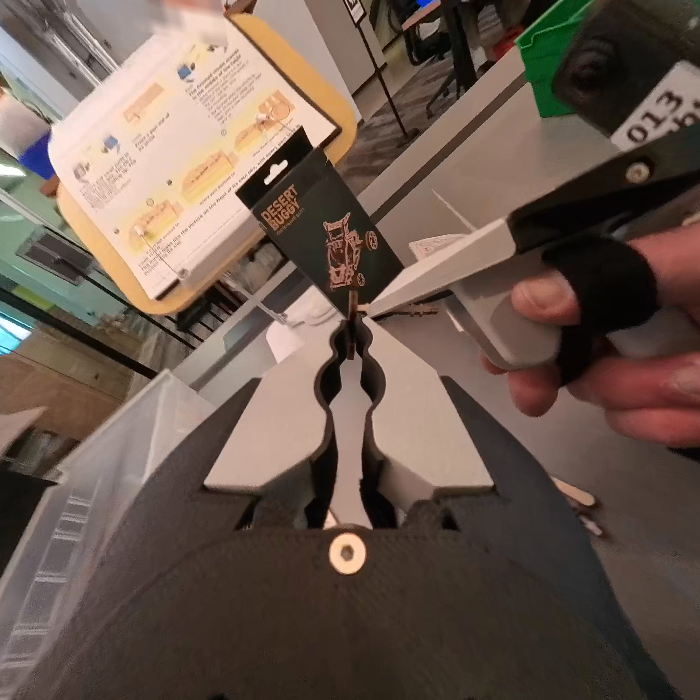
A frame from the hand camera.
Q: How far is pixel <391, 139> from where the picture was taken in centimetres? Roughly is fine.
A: 311 cm
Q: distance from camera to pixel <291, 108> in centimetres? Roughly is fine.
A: 34 cm
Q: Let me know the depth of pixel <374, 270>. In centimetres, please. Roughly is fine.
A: 34 cm
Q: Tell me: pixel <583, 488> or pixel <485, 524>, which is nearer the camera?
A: pixel <485, 524>
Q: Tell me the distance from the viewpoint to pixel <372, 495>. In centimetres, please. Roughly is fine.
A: 24 cm
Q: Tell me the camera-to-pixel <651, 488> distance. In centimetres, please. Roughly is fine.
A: 16 cm
